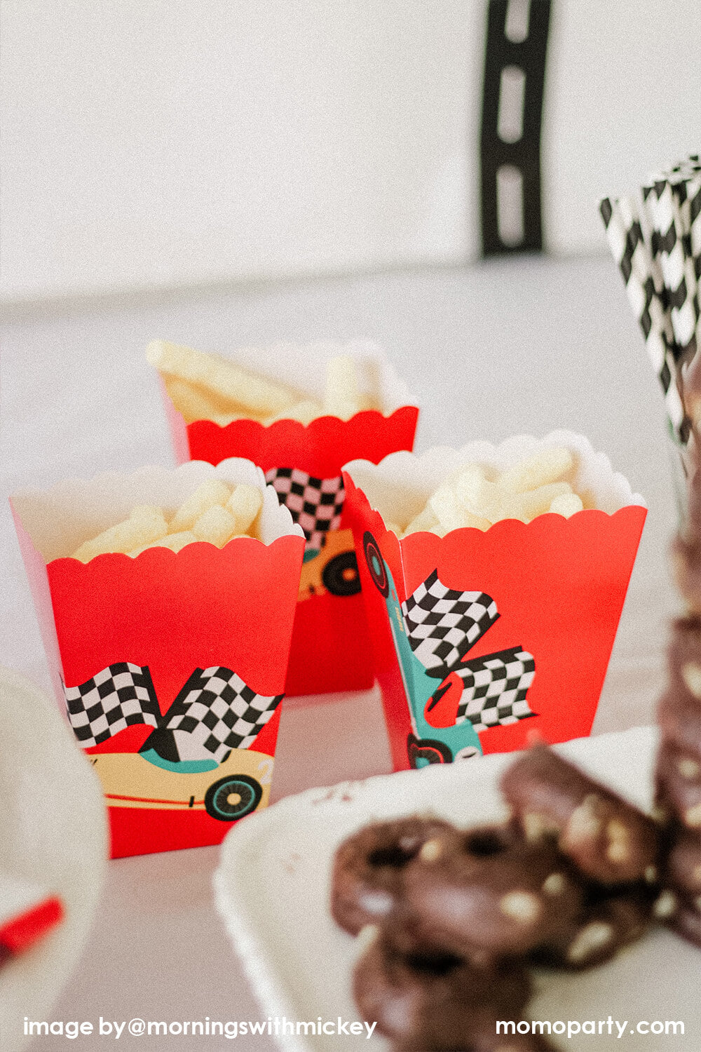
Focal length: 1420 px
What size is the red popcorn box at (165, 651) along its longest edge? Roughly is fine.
approx. 5 in
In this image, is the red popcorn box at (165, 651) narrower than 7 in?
yep
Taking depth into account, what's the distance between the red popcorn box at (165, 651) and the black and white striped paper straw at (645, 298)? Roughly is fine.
approx. 9 in
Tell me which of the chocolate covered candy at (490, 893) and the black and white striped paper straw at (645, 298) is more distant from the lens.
the black and white striped paper straw
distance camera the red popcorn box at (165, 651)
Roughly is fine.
approx. 18 in
